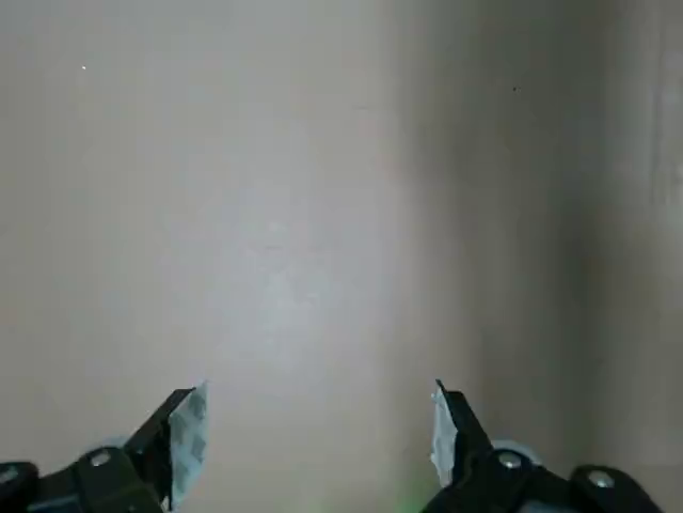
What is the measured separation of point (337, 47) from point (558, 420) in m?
0.61

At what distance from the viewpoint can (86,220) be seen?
572mm

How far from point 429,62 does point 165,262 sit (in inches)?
17.28

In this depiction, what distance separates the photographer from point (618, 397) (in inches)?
23.52

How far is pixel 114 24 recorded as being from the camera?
51.3 cm

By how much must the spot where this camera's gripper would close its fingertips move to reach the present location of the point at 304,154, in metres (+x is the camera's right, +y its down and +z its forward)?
(-0.042, -0.191, 0.383)

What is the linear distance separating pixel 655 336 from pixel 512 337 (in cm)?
19.8

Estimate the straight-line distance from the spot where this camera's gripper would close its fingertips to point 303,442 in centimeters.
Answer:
53.6

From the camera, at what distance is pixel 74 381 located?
630 mm

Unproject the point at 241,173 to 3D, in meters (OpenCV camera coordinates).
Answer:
(-0.135, -0.117, 0.549)

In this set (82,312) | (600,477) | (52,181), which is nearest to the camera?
(600,477)

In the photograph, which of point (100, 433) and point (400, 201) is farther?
point (100, 433)

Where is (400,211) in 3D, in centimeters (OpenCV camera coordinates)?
(7.6, -6.8, 55.0)

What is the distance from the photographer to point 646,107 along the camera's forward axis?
50.7 centimetres

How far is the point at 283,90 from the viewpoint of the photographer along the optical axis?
0.52 meters

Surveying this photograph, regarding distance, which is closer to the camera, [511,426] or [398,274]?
[398,274]

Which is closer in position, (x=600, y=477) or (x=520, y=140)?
(x=600, y=477)

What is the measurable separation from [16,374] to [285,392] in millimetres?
416

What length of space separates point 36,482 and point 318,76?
0.51 metres

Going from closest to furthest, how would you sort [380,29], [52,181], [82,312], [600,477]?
[600,477]
[380,29]
[52,181]
[82,312]

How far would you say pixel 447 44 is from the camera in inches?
19.75

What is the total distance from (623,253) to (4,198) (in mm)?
848

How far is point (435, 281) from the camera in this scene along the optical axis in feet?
1.87

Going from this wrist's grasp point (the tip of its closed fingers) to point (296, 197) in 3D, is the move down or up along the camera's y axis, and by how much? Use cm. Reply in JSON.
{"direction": "up", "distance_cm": 13.7}

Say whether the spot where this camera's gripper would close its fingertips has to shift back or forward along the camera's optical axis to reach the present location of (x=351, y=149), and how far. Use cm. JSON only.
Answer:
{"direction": "forward", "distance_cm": 37.9}

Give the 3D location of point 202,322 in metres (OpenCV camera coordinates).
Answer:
(-0.205, 0.087, 0.599)

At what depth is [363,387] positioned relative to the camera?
61.2cm
